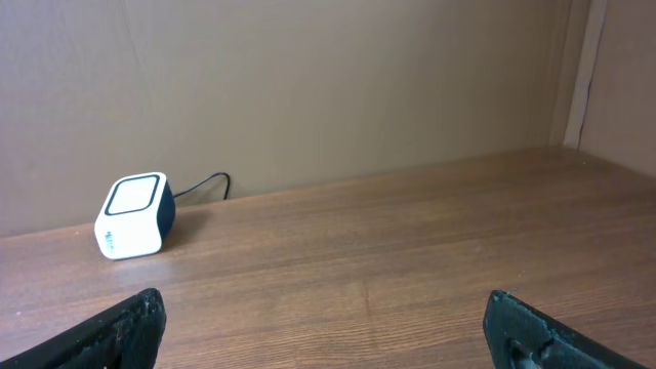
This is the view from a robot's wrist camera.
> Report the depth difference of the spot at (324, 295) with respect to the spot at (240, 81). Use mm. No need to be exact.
-201 mm.
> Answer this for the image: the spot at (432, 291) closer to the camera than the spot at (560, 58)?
Yes.
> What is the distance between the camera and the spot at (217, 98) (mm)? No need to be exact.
575 mm.
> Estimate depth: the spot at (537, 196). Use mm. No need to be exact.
502 mm.
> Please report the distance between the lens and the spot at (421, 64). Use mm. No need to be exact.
587 mm.
